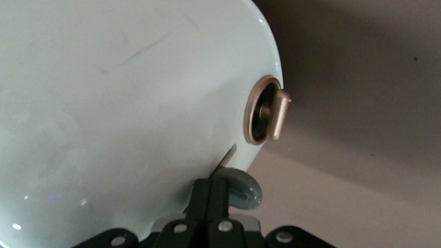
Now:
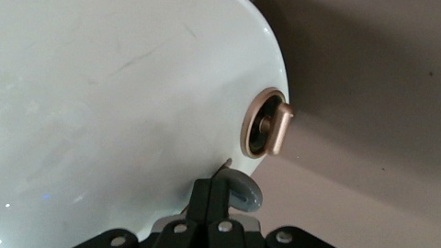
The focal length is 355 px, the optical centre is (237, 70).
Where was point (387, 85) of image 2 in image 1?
[375, 72]
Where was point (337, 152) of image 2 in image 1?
[328, 141]
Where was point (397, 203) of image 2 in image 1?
[386, 186]
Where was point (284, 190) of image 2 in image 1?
[276, 183]
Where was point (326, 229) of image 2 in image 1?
[318, 218]
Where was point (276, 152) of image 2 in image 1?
[276, 137]
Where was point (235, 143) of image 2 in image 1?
[235, 131]
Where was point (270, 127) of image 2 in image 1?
[270, 113]
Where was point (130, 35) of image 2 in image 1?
[133, 27]
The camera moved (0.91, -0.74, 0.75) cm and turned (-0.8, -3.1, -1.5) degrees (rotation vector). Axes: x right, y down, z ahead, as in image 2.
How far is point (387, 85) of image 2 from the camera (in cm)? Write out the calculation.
Match in image 1: (375, 72)
Lens distortion: small
With the camera's turn undone = (375, 72) rotated by (0.8, 3.1, 1.5) degrees = (398, 71)
Disparity in y = 71 - 85 = -14 px
Pixels from centre = 71 - 70 = 1 px
Depth = (focal length * move down - pixels from centre * move ahead) / disparity = (355 * (-0.74) - 1 * 0.75) / (-14) = (-262.7 - 0.75) / (-14) = -263.45 / (-14) = 18.8 cm
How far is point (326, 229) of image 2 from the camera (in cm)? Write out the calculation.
Match in image 1: (318, 218)
Lens distortion: small
With the camera's turn undone = (318, 218) rotated by (0.8, 3.1, 1.5) degrees = (334, 217)
Disparity in y = 217 - 229 = -12 px
Pixels from centre = 217 - 70 = 147 px
Depth = (focal length * move down - pixels from centre * move ahead) / disparity = (355 * (-0.74) - 147 * 0.75) / (-12) = (-262.7 - 110.25) / (-12) = -372.95 / (-12) = 31.1 cm
